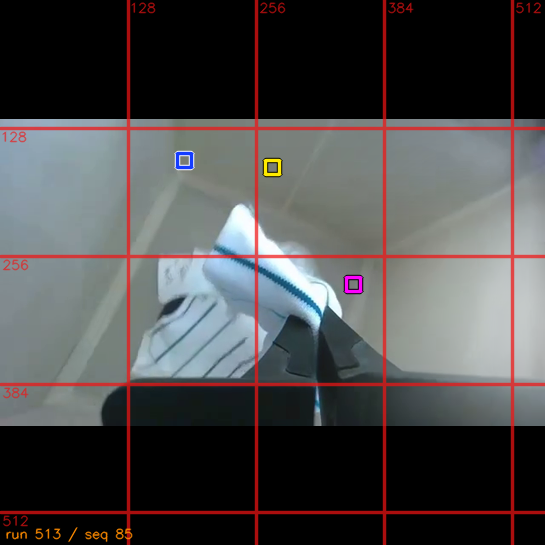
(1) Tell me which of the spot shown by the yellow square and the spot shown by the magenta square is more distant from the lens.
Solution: I think the spot shown by the magenta square.
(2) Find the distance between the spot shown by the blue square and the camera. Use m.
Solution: 0.313 m, roughly.
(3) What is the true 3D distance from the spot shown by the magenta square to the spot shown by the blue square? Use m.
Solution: I get 0.251 m.
